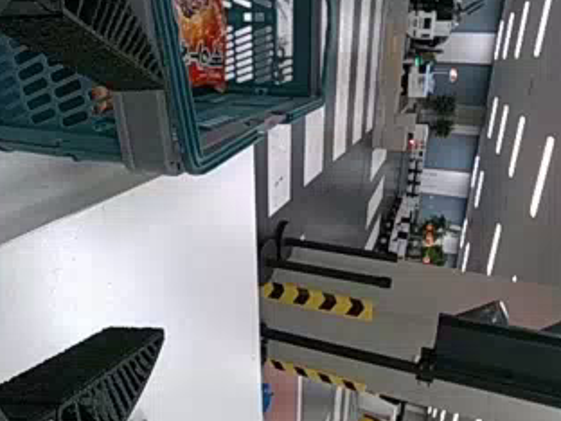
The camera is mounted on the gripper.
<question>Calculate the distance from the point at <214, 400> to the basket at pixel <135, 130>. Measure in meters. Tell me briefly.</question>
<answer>My estimate is 0.58 m.</answer>
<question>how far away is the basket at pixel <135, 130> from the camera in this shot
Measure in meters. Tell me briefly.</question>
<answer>About 0.23 m.</answer>
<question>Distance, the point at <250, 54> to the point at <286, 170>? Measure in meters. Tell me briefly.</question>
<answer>Close to 2.46 m.</answer>
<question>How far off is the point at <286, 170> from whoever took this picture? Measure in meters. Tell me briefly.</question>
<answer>Roughly 2.95 m.</answer>
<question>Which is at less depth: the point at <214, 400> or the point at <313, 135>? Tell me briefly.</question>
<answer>The point at <214, 400> is closer to the camera.</answer>
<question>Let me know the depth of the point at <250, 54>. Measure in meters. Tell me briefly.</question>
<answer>Maybe 0.49 m.</answer>
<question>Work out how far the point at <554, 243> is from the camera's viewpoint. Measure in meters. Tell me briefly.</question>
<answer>The point at <554, 243> sits about 4.65 m away.</answer>
